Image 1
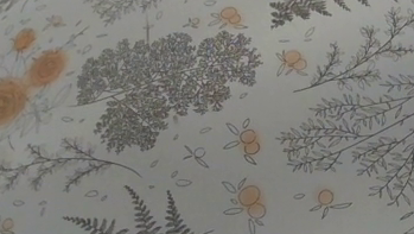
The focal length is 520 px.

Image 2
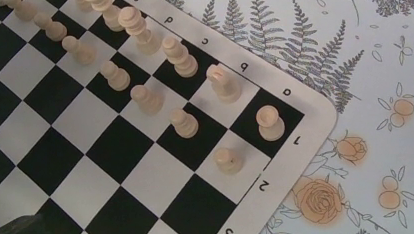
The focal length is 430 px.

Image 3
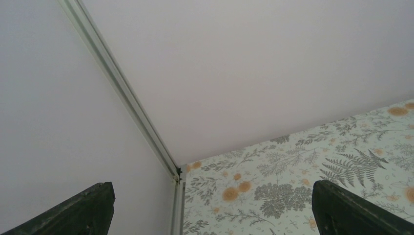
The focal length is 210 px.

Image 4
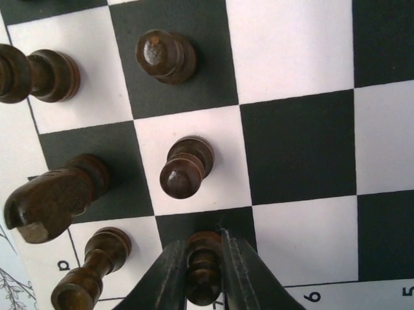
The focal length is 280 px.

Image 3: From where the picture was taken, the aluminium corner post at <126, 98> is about 53 cm away.
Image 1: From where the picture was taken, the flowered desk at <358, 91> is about 31 cm away.
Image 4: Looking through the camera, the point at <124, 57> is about 9 cm away.
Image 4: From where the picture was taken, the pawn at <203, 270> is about 8 cm away.
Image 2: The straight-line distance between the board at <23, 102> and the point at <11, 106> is 1 cm.
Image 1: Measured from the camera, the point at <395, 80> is 31 cm away.
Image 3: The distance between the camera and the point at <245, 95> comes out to 57 cm.
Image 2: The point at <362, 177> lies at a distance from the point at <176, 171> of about 12 cm.
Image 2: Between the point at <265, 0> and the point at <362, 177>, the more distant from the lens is the point at <265, 0>.
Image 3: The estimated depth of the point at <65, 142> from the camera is 33 cm.
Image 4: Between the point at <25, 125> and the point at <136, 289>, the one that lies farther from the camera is the point at <25, 125>.
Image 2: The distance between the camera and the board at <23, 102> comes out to 35 cm.
